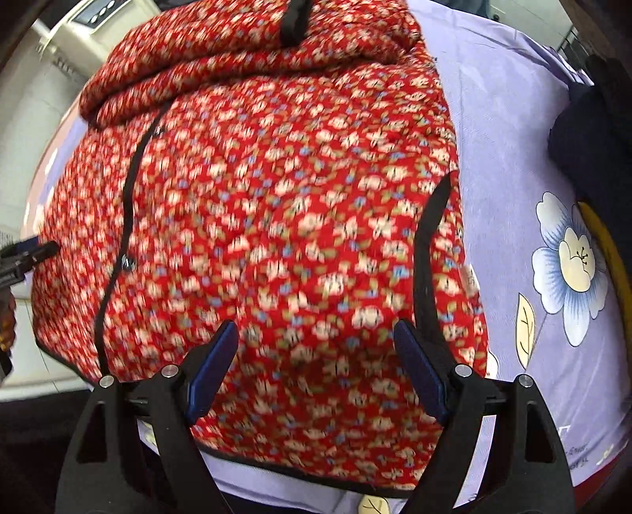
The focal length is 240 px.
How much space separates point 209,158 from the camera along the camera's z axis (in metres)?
0.18

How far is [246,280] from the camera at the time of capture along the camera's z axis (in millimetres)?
144

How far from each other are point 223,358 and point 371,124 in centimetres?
18.0

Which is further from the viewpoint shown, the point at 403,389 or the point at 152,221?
the point at 152,221

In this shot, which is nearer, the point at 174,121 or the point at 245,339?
the point at 245,339

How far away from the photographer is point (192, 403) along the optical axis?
0.198ft

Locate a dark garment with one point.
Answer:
[593, 131]

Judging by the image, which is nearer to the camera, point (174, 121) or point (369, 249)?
point (369, 249)

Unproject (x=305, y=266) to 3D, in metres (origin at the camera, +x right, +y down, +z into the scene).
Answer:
(-0.006, 0.005, 0.131)

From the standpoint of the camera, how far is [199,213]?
0.540ft

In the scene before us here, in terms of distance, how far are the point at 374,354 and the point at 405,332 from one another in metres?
0.03

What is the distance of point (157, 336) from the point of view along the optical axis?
0.483 ft

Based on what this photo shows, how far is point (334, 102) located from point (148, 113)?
0.23 metres

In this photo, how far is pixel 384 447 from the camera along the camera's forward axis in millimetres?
110

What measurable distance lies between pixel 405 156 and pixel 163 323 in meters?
0.21

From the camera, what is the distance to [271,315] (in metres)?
0.13

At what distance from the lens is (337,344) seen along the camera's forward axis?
0.395 feet

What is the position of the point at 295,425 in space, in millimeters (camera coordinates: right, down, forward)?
(-13, 103, 124)
